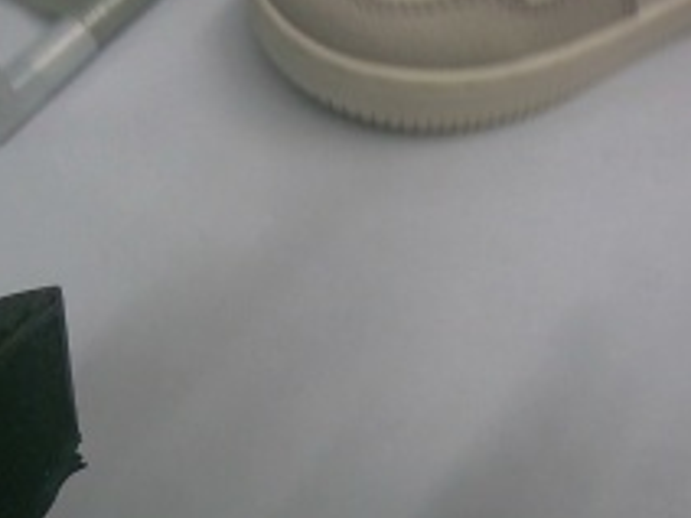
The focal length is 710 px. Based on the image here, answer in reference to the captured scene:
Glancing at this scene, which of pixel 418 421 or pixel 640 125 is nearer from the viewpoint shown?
pixel 418 421

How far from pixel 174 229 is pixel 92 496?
59 millimetres

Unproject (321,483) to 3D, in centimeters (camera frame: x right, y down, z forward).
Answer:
(-0.5, 4.3, 13.2)

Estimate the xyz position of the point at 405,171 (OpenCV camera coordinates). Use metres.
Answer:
(0.014, -0.020, 0.165)

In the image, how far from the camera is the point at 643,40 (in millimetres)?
170

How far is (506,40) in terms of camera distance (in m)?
0.149

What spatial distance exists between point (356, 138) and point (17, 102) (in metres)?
0.080

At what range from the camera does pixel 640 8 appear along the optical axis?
15.8cm

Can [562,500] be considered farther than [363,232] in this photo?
No

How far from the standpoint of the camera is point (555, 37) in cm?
15.3

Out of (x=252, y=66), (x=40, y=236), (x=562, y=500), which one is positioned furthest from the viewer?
(x=252, y=66)

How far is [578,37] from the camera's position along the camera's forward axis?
156mm

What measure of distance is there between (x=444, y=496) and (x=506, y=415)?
21mm

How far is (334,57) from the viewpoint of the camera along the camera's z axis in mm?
150

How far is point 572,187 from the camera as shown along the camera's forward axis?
0.163m

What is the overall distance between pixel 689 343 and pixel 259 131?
0.106 m

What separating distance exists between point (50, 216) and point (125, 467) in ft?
0.200

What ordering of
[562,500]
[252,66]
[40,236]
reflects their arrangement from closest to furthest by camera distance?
[562,500] < [40,236] < [252,66]

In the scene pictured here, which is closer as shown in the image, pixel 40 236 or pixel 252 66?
pixel 40 236

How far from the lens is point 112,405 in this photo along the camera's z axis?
139 mm

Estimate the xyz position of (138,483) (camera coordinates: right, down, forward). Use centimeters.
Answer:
(-4.0, 4.3, 13.2)

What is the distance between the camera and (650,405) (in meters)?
0.140

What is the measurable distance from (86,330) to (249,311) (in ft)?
0.113
